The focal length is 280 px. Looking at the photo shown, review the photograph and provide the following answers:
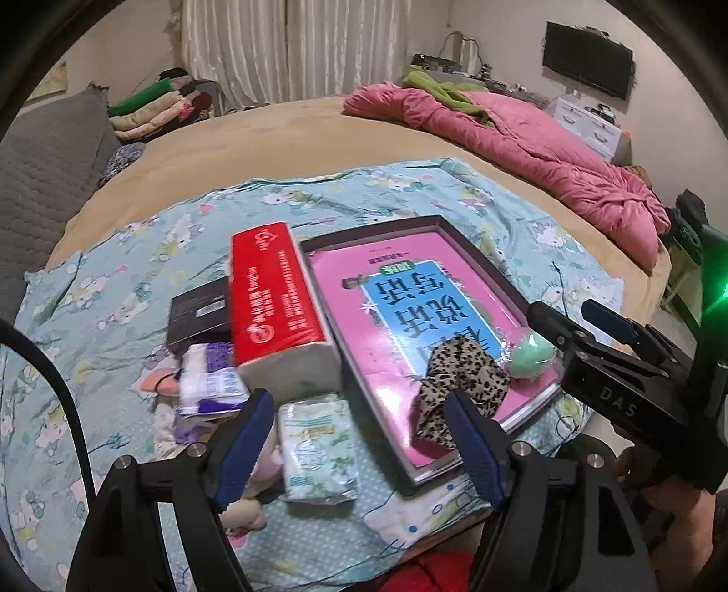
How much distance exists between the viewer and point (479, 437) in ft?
0.269

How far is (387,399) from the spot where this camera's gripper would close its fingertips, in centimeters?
12.4

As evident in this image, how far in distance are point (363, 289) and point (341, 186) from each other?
290 mm

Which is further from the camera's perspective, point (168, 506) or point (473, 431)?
point (168, 506)

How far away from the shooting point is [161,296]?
1.070 feet

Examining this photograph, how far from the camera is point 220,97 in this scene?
1637mm

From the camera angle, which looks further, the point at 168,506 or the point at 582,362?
the point at 168,506

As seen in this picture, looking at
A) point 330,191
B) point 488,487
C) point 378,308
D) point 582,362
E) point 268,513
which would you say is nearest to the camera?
point 488,487

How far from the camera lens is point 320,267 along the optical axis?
13.44 inches

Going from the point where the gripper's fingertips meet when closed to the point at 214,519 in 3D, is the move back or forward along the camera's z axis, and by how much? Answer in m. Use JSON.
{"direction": "back", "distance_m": 0.081}

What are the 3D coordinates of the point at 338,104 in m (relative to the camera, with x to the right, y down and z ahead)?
(-0.122, -1.136, 1.159)

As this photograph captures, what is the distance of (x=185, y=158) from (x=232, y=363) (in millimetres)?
896

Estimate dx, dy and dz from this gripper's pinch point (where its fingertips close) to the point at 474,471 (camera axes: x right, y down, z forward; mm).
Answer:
(38, 17, -52)

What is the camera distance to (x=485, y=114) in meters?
0.751

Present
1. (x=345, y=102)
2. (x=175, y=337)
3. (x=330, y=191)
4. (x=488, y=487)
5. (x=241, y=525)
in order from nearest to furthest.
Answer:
1. (x=488, y=487)
2. (x=241, y=525)
3. (x=175, y=337)
4. (x=330, y=191)
5. (x=345, y=102)

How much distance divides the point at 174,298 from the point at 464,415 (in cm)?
29.1

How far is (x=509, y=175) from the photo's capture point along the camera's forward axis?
2.050ft

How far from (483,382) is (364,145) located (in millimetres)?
717

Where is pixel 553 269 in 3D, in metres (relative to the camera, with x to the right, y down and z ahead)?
(0.313, -0.079, 0.373)

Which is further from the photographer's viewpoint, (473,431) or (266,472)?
(266,472)

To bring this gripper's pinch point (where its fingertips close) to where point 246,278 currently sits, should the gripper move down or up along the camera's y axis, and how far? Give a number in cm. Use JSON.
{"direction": "up", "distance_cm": 7.1}

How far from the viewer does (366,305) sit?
0.312 meters

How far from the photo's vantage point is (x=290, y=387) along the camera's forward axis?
0.708 ft

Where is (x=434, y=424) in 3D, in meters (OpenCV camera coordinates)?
(0.058, 0.084, 0.207)

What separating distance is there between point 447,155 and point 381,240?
0.505m

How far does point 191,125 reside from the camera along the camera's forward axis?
1077 mm

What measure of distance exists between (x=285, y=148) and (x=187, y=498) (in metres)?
0.828
